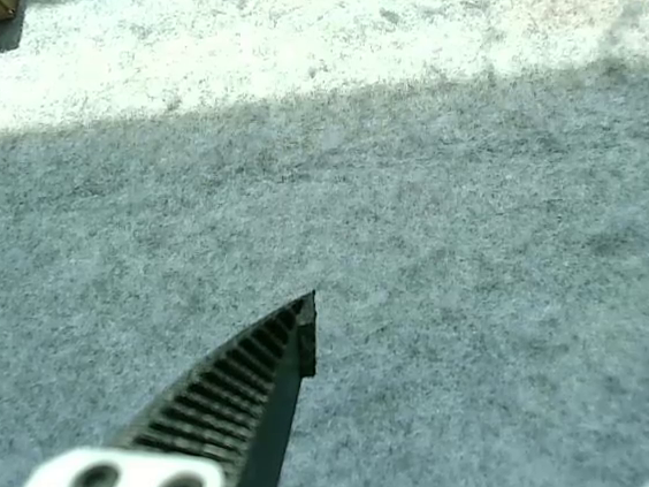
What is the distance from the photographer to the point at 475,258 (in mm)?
172

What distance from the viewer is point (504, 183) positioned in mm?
180

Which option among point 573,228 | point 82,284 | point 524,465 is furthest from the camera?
point 82,284

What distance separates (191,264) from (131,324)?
29 millimetres

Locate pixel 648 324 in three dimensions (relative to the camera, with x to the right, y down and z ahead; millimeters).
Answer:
(98, 24, 156)

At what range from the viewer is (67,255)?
0.202 m

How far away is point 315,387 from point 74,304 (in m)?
0.096

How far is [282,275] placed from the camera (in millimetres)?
183

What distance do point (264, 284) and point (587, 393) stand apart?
4.22 inches

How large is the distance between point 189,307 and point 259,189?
50 millimetres

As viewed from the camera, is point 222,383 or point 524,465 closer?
point 222,383

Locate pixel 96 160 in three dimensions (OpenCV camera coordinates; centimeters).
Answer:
(-9.3, -3.4, 21.6)

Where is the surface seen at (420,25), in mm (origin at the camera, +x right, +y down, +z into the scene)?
(39, -89, 210)

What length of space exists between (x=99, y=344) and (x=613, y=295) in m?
0.172

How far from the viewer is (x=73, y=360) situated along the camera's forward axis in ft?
0.612

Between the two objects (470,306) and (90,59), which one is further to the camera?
(90,59)

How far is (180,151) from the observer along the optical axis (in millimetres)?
210

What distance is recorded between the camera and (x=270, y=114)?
0.682 feet

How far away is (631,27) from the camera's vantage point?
0.192m

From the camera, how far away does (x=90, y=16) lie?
24.7 cm

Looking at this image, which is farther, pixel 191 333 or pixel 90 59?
pixel 90 59

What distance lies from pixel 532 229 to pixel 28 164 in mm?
202

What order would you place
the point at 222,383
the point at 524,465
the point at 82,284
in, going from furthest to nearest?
the point at 82,284 > the point at 524,465 > the point at 222,383
